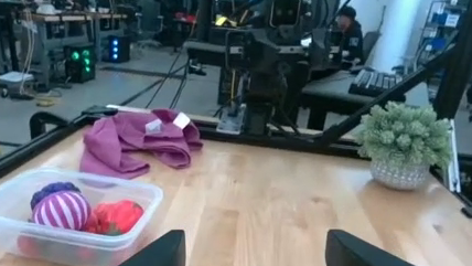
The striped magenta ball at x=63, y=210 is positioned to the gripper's left.
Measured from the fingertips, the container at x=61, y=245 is twenty-nine centimetres away.
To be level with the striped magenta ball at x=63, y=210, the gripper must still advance twenty-two centimetres.
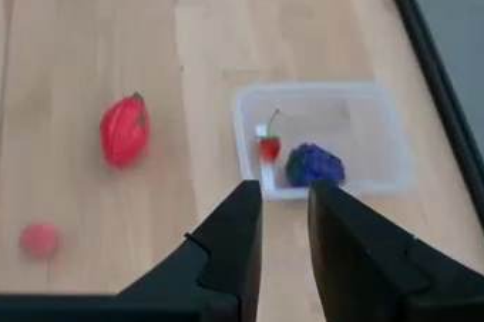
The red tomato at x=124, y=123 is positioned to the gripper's left.
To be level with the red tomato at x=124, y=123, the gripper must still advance thirty-two centimetres.
